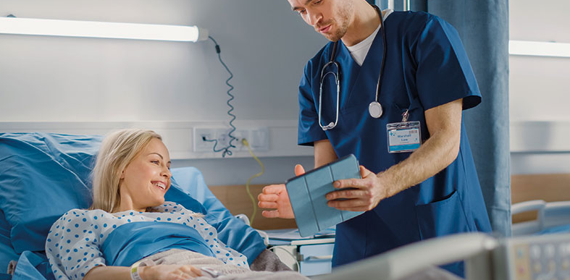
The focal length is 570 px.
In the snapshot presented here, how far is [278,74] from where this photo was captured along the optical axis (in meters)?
2.52

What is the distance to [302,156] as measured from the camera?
2.56 m

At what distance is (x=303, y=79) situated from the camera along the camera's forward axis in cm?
184

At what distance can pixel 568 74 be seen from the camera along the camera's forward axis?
9.91 ft

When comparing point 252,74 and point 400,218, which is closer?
point 400,218

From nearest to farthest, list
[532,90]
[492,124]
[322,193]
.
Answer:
1. [322,193]
2. [492,124]
3. [532,90]

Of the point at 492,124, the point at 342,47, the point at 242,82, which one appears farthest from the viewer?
the point at 242,82

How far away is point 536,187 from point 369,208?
1913 mm

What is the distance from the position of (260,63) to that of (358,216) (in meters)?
1.06

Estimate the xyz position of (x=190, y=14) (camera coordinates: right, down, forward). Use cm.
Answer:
(-40, -53, 237)

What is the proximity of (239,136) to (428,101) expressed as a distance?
1.06m

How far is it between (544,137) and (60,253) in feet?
7.76

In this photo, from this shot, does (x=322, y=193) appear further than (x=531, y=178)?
No

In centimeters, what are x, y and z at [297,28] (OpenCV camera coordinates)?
(6, -50, 255)

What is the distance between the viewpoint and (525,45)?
110 inches

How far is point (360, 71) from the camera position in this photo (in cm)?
167

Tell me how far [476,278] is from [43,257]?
134 cm

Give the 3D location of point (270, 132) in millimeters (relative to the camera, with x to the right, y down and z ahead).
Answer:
(-63, -35, 2464)

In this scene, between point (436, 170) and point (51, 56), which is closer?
point (436, 170)

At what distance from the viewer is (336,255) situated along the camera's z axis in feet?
5.72

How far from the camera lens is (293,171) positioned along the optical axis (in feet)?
8.50

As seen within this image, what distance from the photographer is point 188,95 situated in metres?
2.37

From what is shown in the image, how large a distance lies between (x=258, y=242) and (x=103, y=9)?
3.78 feet
